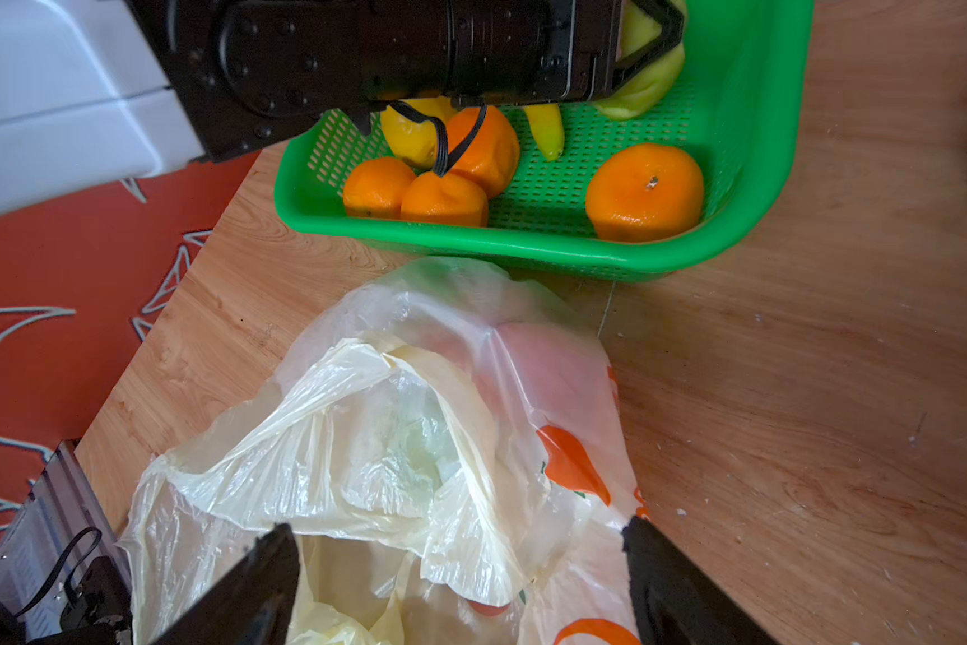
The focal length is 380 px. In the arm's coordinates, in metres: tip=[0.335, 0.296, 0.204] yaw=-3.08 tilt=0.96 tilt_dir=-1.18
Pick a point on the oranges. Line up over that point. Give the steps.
Oranges: pixel (645, 192)
Where the gripper would land: (545, 523)
Error right in the image ≈ 0.076 m
Error up in the image ≈ 0.180 m
Image right, in the arm's axes = (cos(yaw), sin(yaw)) = (cos(-3.08), sin(-3.08)) = (-0.998, -0.062)
Image up, in the arm's axes = (-sin(yaw), cos(yaw)) = (0.062, -0.998)
Move = error right · image right + error up · image up = 0.076 · (-0.998, -0.062) + 0.180 · (0.062, -0.998) = (-0.065, -0.184) m
Target = tip + move = (0.335, 0.296) + (-0.065, -0.184) = (0.270, 0.112) m
Distance to move = √((-0.065)² + (-0.184)²) = 0.195 m
Lined up before moving (within 0.02 m)? 0.195 ≥ 0.02, so no
